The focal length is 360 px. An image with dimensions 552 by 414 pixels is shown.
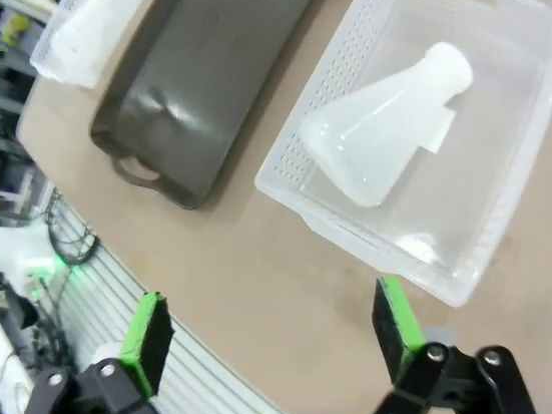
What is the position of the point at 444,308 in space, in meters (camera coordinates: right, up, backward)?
(0.164, -0.098, -0.318)

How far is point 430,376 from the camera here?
0.09 m

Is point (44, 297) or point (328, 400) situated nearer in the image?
point (328, 400)

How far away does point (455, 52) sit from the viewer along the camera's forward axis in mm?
292

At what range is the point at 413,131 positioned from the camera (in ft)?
1.02

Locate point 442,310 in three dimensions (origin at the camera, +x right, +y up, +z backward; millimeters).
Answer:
(162, -100, -319)

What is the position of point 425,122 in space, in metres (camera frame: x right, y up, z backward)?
(0.140, 0.079, -0.316)

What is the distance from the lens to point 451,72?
298 mm

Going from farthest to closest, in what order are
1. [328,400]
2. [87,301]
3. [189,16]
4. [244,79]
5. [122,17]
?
1. [87,301]
2. [122,17]
3. [189,16]
4. [244,79]
5. [328,400]

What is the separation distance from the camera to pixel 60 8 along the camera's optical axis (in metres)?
0.59

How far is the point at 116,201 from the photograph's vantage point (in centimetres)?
52.6

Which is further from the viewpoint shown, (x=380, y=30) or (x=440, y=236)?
(x=380, y=30)

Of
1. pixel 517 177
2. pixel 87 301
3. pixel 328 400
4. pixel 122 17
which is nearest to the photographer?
pixel 517 177

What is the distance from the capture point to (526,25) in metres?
0.27

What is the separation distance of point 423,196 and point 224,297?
0.25 metres

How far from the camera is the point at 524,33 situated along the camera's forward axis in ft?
0.93

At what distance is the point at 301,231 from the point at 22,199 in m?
2.65

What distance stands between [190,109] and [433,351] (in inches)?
17.66

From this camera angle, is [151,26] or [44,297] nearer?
[151,26]

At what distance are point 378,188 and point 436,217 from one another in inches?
2.82

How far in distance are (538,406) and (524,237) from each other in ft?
0.58

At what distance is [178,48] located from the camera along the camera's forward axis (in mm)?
503

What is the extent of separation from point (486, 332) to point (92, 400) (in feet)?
1.11
